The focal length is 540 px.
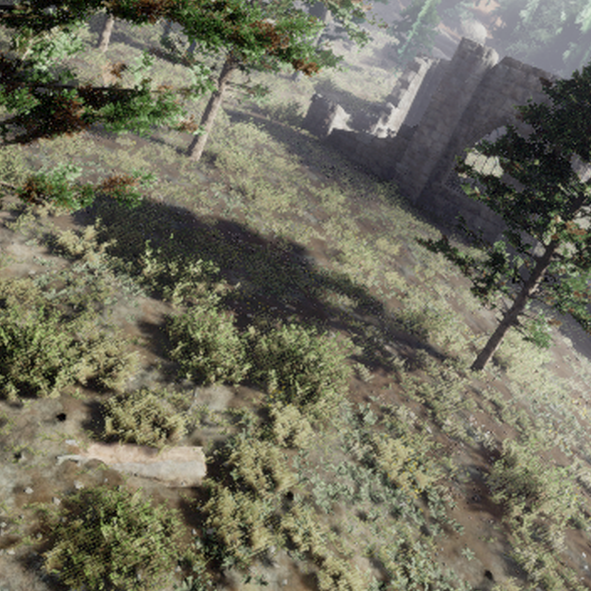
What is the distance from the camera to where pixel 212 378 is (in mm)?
8588

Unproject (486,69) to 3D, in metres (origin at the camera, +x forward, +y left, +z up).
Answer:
(19.53, -6.96, 8.33)

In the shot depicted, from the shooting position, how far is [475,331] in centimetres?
1457

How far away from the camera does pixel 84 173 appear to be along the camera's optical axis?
1272cm

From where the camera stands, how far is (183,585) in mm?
5967

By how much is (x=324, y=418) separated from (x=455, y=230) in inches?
553

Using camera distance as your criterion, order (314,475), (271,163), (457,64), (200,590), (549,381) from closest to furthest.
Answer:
(200,590) < (314,475) < (549,381) < (271,163) < (457,64)

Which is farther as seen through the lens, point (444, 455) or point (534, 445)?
point (534, 445)

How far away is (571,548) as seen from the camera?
30.0 ft

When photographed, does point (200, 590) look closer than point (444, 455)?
Yes

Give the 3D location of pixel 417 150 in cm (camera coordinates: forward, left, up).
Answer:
(2103, -476, 576)

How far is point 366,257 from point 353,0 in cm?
707

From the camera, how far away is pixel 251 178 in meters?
16.8

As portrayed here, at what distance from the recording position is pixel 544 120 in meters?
10.5

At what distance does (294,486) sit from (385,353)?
481cm

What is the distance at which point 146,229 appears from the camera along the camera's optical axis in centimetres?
1144

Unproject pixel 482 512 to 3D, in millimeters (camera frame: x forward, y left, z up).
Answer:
(9002, -3014, -3492)

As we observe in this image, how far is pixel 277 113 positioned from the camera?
23.3 meters

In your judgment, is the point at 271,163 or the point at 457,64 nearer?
the point at 271,163

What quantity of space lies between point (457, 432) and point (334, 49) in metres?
45.8

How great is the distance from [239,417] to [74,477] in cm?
259

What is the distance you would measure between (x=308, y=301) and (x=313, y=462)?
184 inches

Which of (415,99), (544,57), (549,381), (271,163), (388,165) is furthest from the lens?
(544,57)
